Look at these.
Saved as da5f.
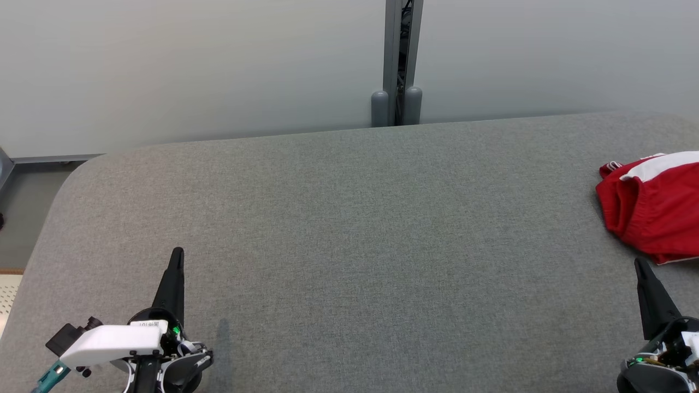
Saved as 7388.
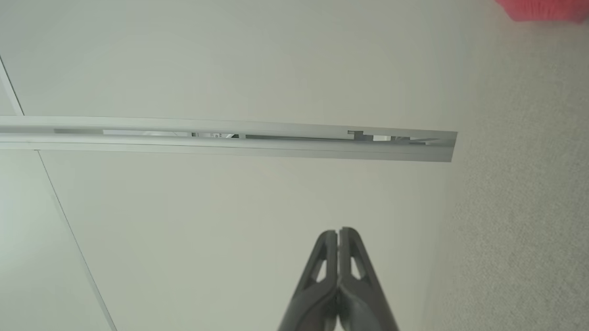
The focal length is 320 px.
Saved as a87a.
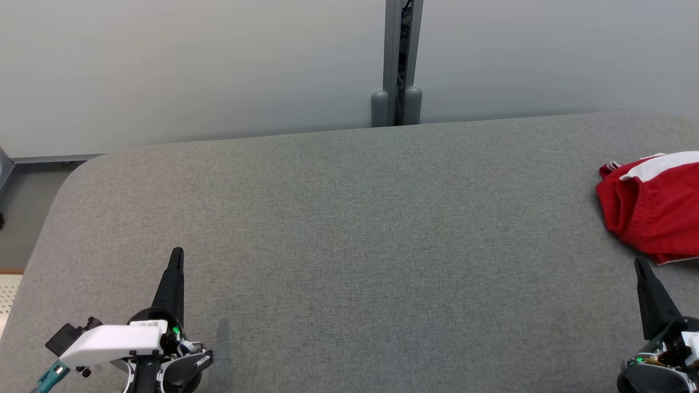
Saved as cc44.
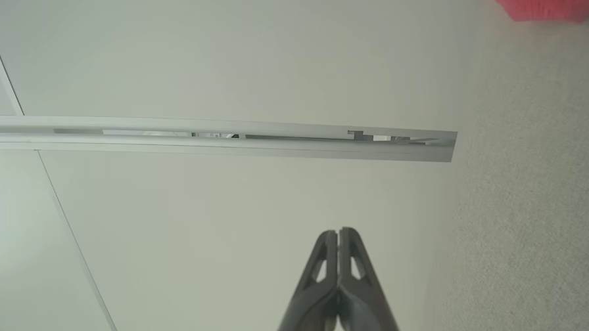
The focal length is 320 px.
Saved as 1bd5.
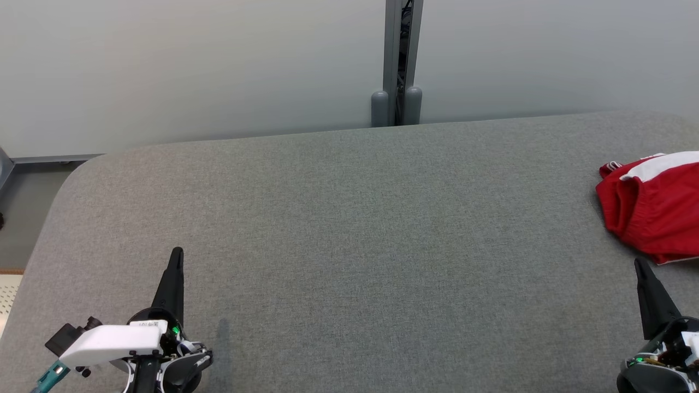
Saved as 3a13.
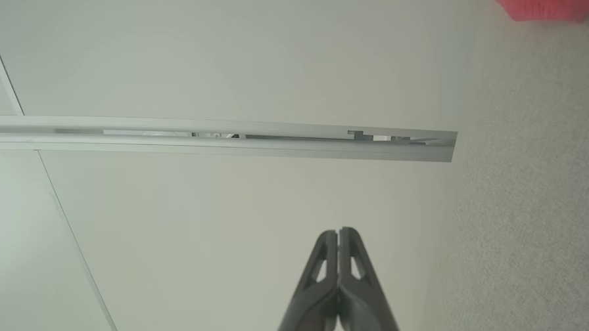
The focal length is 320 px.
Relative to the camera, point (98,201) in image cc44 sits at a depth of 87 centimetres.
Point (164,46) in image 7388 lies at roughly 74 centimetres from the camera.
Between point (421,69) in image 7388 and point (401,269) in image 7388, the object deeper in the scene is point (401,269) in image 7388.
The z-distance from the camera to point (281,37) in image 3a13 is 71 centimetres.
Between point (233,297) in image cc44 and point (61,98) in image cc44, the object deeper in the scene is point (233,297) in image cc44.
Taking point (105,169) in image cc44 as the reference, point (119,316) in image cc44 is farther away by 15 centimetres.
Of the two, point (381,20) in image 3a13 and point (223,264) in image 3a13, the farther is point (223,264) in image 3a13.
